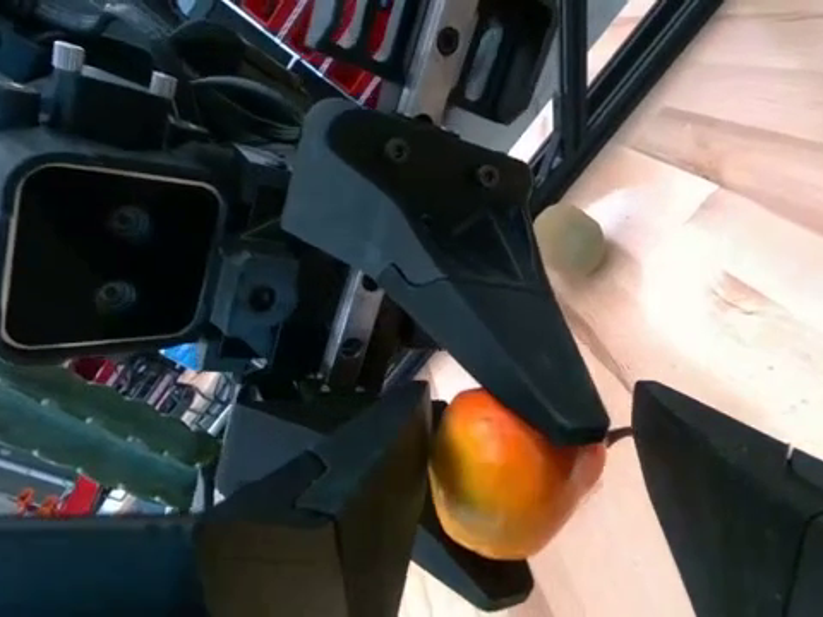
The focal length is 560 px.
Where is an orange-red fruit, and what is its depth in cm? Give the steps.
Pixel: (511, 480)
Edges: (434, 451), (571, 513)
Size in pixels = √((571 - 434)² + (513 - 451)²) = 150 px
Actual size ≈ 2.6 cm
Depth = focal length · actual size / size in pixels = 560 · 2.6 / 150 = 9.7 cm
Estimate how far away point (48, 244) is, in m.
0.112
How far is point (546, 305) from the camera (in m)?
0.107
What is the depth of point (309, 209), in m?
0.118
